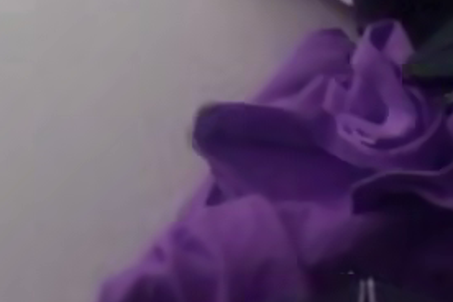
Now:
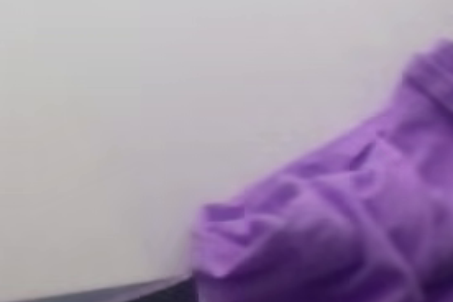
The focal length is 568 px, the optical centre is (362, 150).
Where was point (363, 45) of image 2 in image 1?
[97, 185]
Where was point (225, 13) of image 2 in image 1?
out of view
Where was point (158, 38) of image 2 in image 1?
out of view
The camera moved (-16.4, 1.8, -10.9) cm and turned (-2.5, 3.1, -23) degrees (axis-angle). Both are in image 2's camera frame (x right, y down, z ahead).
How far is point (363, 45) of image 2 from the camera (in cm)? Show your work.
Same point in image 1: (97, 185)
Lens distortion: too large to triangulate
Estimated depth ≈ 40.5 cm
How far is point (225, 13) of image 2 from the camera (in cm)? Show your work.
Same point in image 1: out of view, so can't triangulate
Estimated depth ≈ 35.4 cm
